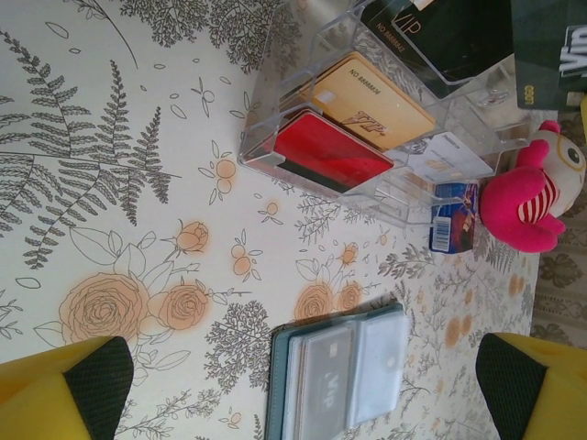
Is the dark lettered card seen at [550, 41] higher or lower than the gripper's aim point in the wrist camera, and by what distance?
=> Should be 7.5 cm up.
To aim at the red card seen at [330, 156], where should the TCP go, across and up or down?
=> The move is 1.8 cm right and 1.2 cm up.
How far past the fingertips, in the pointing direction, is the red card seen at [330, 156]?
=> 14.5 cm forward.
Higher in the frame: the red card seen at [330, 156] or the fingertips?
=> In the frame, the red card seen at [330, 156] appears higher than the fingertips.
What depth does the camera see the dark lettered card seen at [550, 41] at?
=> 15.4 cm from the camera.
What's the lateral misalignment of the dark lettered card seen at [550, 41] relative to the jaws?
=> 10.8 cm right, roughly.
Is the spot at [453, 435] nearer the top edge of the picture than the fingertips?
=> No.
